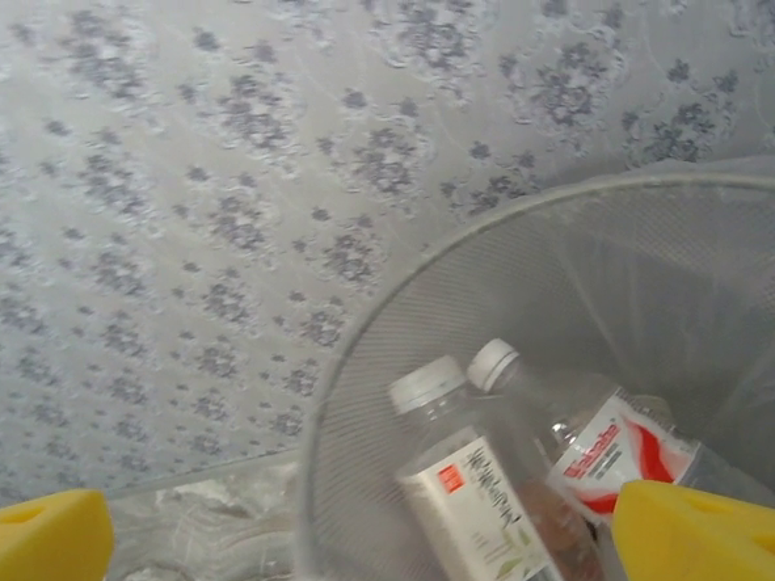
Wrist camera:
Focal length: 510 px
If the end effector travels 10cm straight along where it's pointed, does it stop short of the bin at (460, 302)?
yes
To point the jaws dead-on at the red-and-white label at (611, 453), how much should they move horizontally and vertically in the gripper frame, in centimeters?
12.6cm right and 9.8cm down
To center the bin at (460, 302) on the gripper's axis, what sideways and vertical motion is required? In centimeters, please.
5.9cm right and 4.7cm down
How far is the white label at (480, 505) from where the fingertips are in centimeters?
17.1cm
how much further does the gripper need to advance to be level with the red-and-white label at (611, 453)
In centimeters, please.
13.0cm
